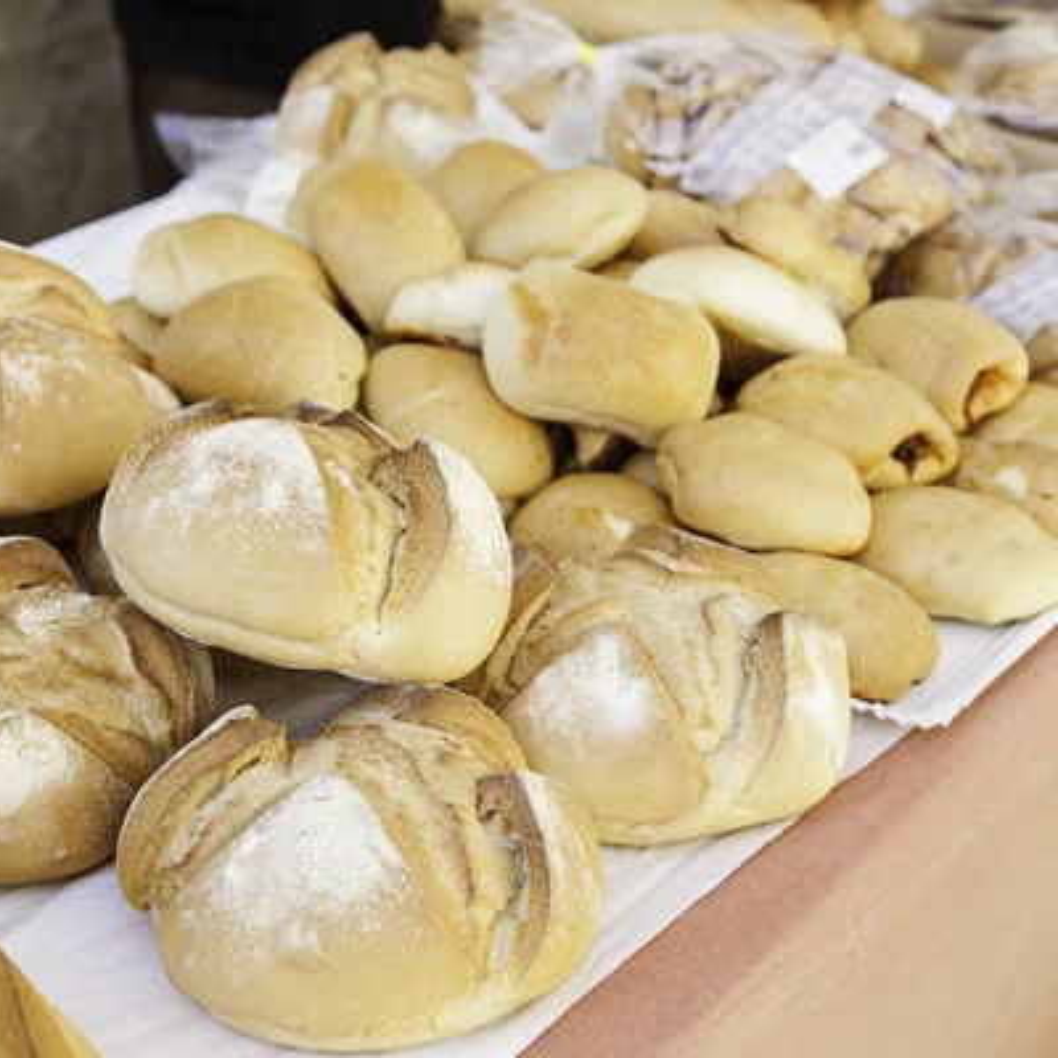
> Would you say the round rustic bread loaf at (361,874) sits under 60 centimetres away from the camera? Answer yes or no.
No.
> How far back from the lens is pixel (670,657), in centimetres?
The camera is 114.4 centimetres from pixel (670,657).
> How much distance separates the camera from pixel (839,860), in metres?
It's about 1.146 metres away.
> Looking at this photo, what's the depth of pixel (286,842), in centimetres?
Estimated at 100.5 centimetres.
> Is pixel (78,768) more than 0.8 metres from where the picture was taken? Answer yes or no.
Yes.
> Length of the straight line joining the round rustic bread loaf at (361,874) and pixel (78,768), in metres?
It's about 0.162 metres.
